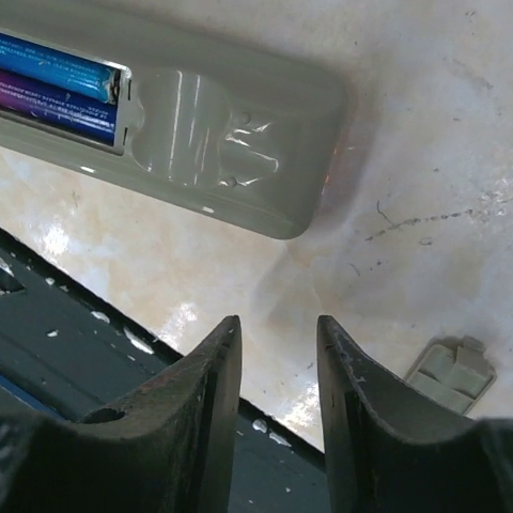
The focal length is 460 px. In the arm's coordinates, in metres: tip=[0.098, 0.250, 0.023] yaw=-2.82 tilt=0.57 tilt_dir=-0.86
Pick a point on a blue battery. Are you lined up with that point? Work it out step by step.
Blue battery: pixel (6, 52)
Where the gripper would land: (289, 305)
Offset right in the picture ≈ -0.076 m
Offset up in the picture ≈ 0.079 m
Picture right, in the arm's axes = (cos(yaw), sin(yaw)) = (cos(-2.82), sin(-2.82)) = (-0.949, -0.316)
Picture up, in the arm's axes = (-sin(yaw), cos(yaw)) = (0.316, -0.949)
Move = offset right * picture right + offset up * picture up = -0.076 * (-0.949, -0.316) + 0.079 * (0.316, -0.949) = (0.097, -0.051) m
Goal = tip + move = (0.098, 0.250) + (0.097, -0.051) = (0.195, 0.199) m
Length of the move = sqrt(0.097^2 + (-0.051)^2) = 0.110 m
Lined up (within 0.02 m)? 0.110 >= 0.02, so no
